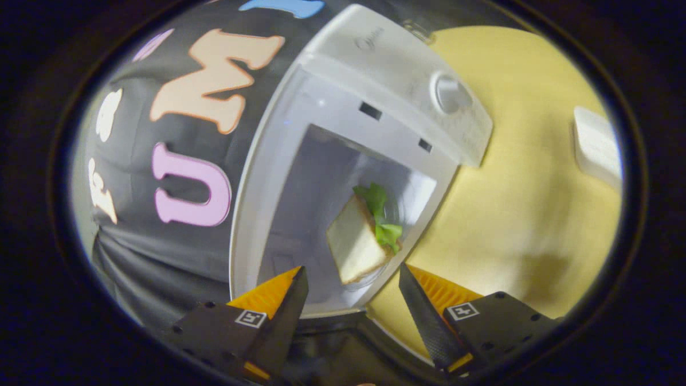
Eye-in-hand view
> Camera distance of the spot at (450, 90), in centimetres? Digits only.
12
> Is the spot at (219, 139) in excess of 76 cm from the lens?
no
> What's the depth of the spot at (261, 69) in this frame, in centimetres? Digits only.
35
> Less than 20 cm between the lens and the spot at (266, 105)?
no
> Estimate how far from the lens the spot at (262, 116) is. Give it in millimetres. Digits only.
421
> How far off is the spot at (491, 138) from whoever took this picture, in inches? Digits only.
7
